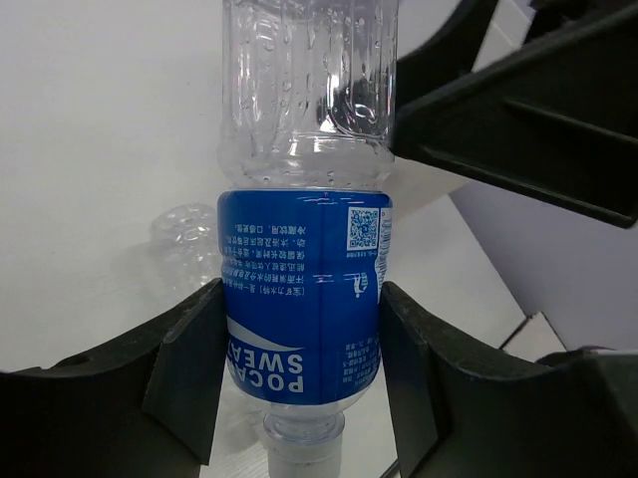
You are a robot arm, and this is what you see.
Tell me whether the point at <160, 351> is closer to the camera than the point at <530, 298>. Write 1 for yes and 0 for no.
1
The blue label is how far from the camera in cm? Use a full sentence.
The distance from the camera to the blue label comes out to 11.8 centimeters.
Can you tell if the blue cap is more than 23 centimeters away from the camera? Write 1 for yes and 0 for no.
I'd need a view that shows the blue cap, and this one doesn't.
